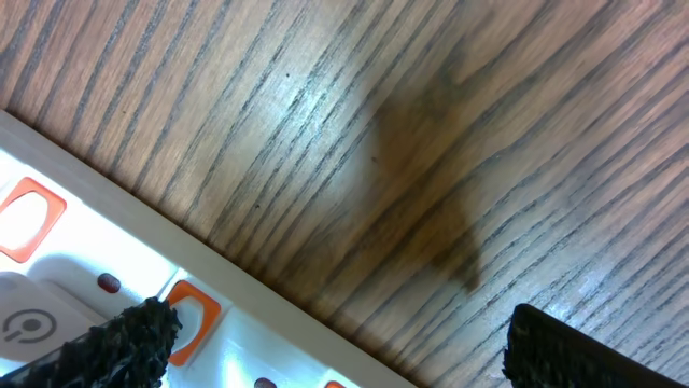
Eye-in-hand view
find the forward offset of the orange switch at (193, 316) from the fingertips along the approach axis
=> 0.005 m.
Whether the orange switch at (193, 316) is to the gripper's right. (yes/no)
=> No.
